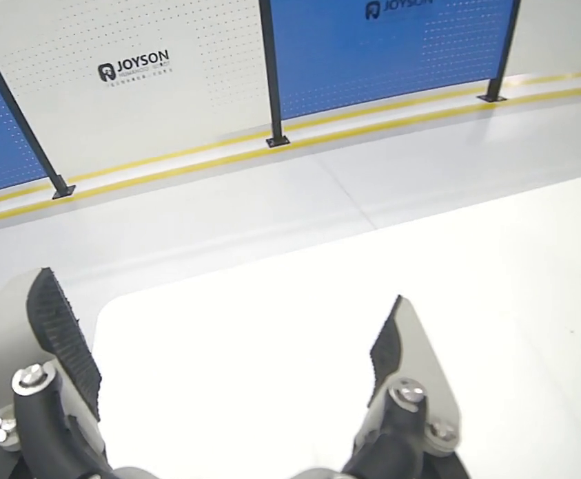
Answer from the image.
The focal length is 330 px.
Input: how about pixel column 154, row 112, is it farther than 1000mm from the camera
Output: yes
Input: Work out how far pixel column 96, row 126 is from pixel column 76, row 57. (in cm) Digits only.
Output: 36.2
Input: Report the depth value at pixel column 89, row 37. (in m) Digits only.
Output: 1.628
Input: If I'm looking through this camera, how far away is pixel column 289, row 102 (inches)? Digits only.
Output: 83.4
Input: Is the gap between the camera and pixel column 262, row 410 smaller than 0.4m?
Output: yes
